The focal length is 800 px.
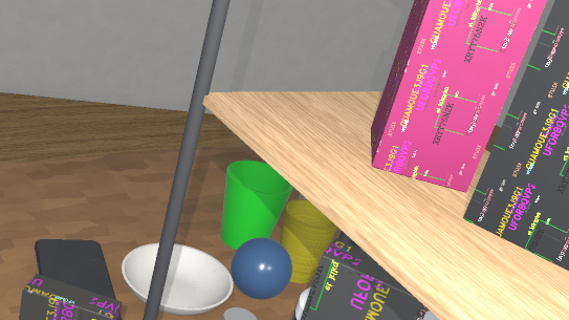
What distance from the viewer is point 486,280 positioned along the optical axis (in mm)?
459

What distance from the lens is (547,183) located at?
490 millimetres

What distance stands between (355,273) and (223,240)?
0.391m

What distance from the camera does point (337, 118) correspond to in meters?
0.630

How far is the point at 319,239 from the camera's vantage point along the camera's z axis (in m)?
0.915

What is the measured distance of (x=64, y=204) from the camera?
968mm

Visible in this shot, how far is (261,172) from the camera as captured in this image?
3.300 ft

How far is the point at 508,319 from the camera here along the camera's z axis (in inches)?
16.83

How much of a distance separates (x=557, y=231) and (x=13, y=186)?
0.693 meters

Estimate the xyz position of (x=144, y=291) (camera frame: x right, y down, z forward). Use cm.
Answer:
(-15.0, 14.0, 84.6)

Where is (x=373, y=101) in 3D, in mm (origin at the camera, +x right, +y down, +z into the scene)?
(75, -49, 687)

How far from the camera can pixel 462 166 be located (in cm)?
55.4

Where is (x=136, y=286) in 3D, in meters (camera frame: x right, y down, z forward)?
(-0.157, 0.135, 0.842)

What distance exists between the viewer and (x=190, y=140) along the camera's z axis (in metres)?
0.615
